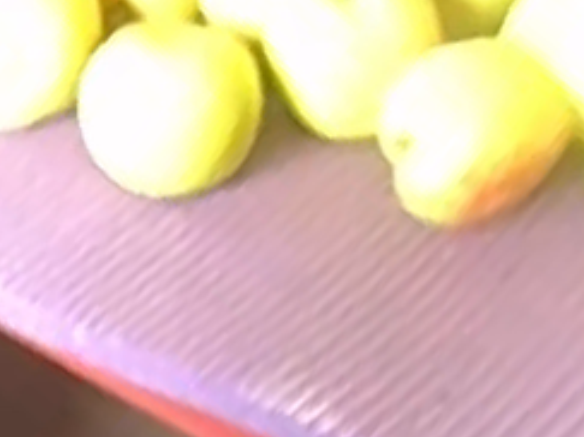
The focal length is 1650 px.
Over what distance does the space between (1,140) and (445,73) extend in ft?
0.589

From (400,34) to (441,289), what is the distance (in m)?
0.094

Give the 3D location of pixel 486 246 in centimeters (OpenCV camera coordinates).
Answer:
(6.9, 1.0, 59.8)

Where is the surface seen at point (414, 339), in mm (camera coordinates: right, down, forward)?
(41, 41, 561)

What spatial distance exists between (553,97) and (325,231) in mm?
94

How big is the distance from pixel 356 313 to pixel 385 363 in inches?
1.02

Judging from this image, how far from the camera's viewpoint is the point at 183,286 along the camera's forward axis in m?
0.580

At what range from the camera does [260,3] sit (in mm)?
663

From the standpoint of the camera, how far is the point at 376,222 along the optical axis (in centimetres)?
60.5

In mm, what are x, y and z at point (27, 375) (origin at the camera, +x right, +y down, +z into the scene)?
(-155, 93, 963)

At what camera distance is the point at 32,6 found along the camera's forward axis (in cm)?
63.3

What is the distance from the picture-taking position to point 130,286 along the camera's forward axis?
0.581 m

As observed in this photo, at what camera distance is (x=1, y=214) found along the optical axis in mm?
614

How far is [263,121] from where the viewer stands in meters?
0.636

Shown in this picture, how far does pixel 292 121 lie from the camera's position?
0.641 meters

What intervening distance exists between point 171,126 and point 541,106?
0.130m

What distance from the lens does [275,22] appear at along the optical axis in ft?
2.170

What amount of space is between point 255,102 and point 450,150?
80 mm
